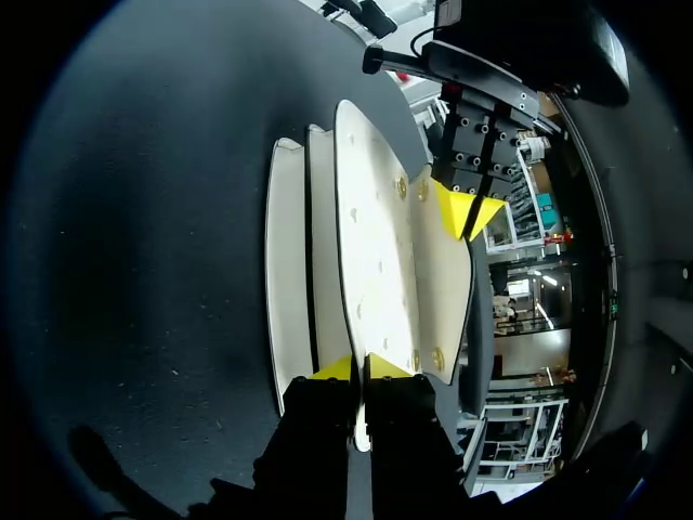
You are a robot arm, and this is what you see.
Prompt: If you measured from the camera, how much farther would the point at column 552, row 311 be than the point at column 267, row 139? Measure in centimetres.
Response: approx. 334.2 cm

Prompt: Need depth of the point at column 199, row 375 from the camera. Measure in centimetres.
Response: approx. 8.5 cm

Prompt: what depth is the point at column 419, row 148 at
Measure in centimetres.
Response: approx. 46.2 cm

Prompt: Estimate the depth separation of the point at column 472, row 417 relative to the point at column 452, row 144. Measure in centimetres.
Response: approx. 123.3 cm

Prompt: Tell me how far into the scene the point at column 328, row 116 sits, measured from the camera. Measure in centimetres.
Response: approx. 20.2 cm

Prompt: So how far is the point at column 472, row 417 from the point at column 267, row 139? Measure in centimetres.
Response: approx. 196.7 cm

